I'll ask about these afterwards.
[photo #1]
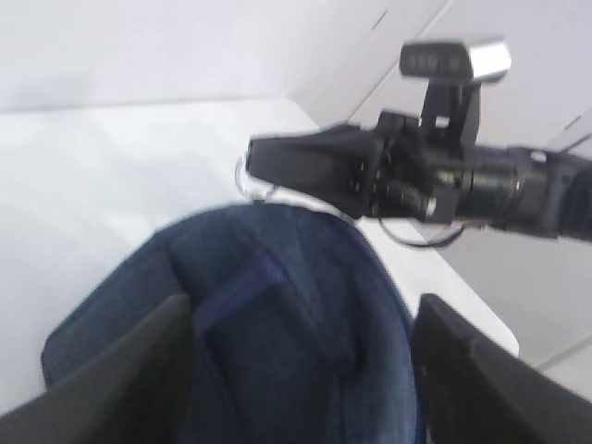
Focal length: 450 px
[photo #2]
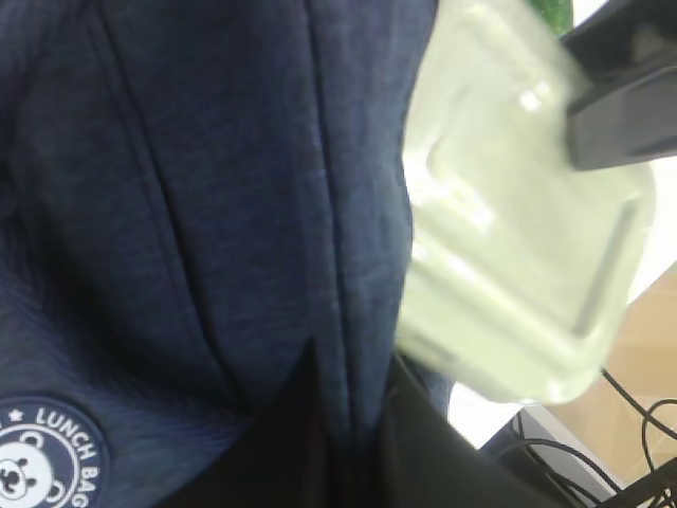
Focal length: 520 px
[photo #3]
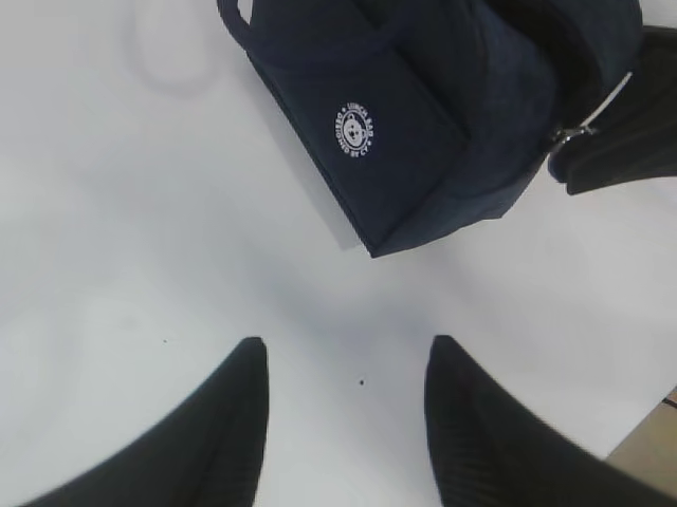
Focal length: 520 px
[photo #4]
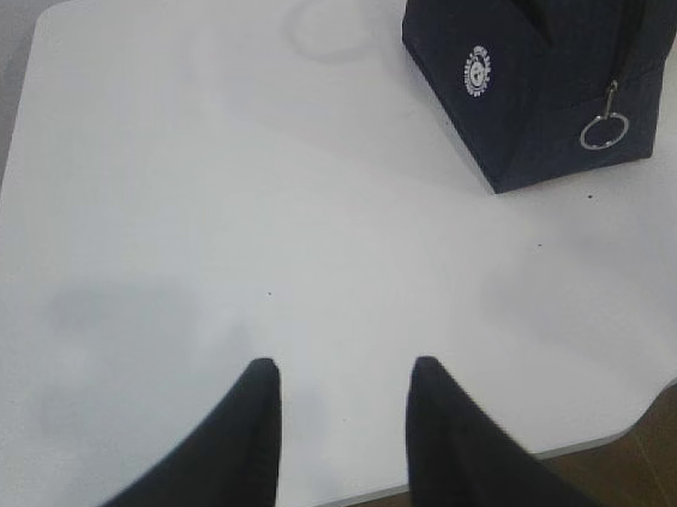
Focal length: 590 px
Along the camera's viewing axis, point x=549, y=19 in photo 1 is 901 millimeters out.
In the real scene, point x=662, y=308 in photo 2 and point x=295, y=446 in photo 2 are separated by 1649 millimeters, point to point.
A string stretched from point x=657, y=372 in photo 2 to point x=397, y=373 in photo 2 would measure 1640 millimeters.
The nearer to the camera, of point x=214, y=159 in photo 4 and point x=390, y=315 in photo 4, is point x=390, y=315 in photo 4.
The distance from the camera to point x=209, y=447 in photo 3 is 74 millimeters.
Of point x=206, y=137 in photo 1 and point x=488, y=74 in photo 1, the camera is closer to point x=488, y=74 in photo 1.
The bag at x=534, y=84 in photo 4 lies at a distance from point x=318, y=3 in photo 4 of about 333 millimeters.
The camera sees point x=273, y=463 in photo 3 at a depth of 325 millimeters.
